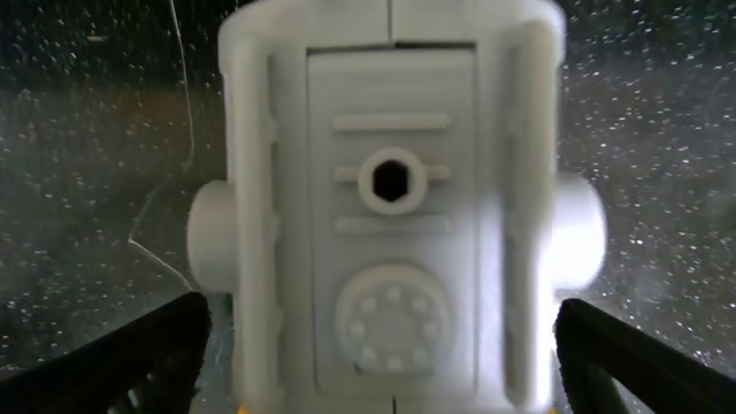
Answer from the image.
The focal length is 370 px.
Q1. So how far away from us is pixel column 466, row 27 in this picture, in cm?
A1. 7.0 centimetres

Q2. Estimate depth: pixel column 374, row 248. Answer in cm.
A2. 7.4 centimetres

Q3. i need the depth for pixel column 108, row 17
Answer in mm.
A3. 105 millimetres

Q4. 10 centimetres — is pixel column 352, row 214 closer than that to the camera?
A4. yes

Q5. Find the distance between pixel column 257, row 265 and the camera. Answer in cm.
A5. 7.0 centimetres

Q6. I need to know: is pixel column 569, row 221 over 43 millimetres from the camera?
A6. yes

